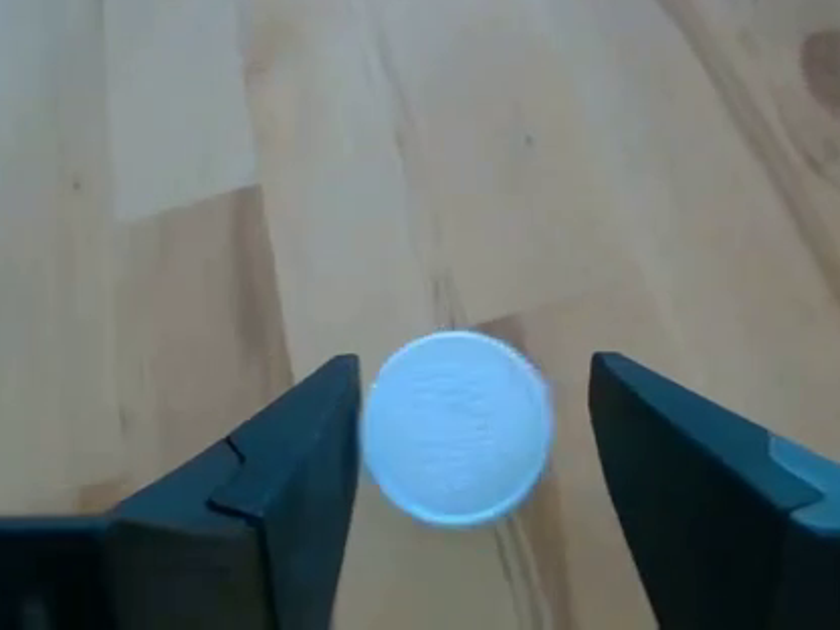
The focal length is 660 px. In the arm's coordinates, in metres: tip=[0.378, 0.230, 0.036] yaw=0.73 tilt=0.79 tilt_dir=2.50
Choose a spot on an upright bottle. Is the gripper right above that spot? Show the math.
Upright bottle: at (457, 425)
Spot straight below the gripper: (488, 379)
Offset right in the image ≈ -0.002 m
Offset up in the image ≈ -0.010 m
Image right, in the arm's axes = (cos(yaw), sin(yaw)) = (cos(0.73), sin(0.73)) = (0.745, 0.667)
Image up, in the arm's axes = (-sin(yaw), cos(yaw)) = (-0.667, 0.745)
Move = offset right · image right + offset up · image up = -0.002 · (0.745, 0.667) + (-0.010) · (-0.667, 0.745) = (0.005, -0.009) m
Goal = tip + move = (0.378, 0.230) + (0.005, -0.009) = (0.383, 0.221) m
Distance to move = √(0.005² + (-0.009)²) = 0.010 m
Lined up (within 0.02 m)? 0.010 < 0.02, so yes
